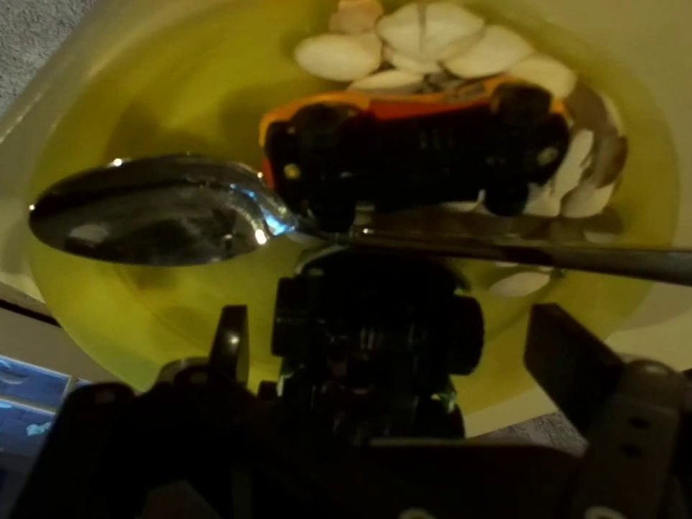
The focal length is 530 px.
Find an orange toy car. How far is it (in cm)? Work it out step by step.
Position in the image: (418, 151)
Opposite edges: (263, 168), (569, 140)
Span in the image = √((569 - 263)² + (168 - 140)²) = 307 px
True span ≈ 7.1 cm
Depth = focal length × true span / span in the image = 530 × 7.1 / 307 = 12.3 cm
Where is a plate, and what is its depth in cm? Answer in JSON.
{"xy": [151, 87], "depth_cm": 13.1}
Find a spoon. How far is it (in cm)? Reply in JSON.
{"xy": [166, 213], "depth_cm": 14.3}
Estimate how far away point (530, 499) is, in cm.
8.4
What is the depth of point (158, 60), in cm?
12.6
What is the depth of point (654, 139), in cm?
13.3
